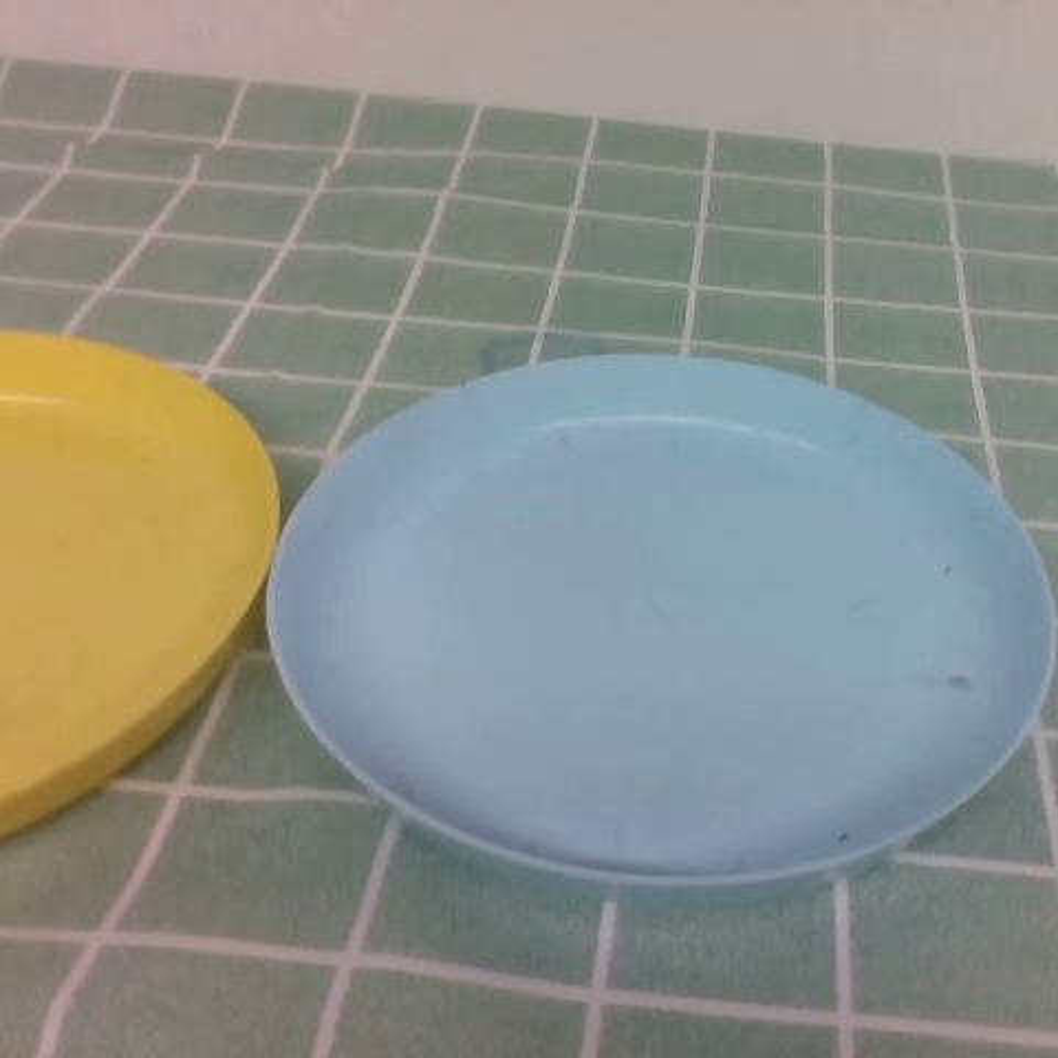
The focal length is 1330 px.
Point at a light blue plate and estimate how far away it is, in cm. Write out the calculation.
Pixel: (657, 607)
Opposite edges: (273, 645), (1049, 597)
Size in the image = sqrt((1049 - 273)^2 + (645 - 597)^2) = 777 px
Actual size ≈ 19.0 cm
Depth = focal length * actual size / size in the image = 1330 * 19.0 / 777 = 32.5 cm
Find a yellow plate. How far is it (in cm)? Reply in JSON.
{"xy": [111, 563], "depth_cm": 34.6}
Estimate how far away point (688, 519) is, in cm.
37.2
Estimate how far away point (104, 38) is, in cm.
57.2
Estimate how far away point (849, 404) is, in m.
0.40
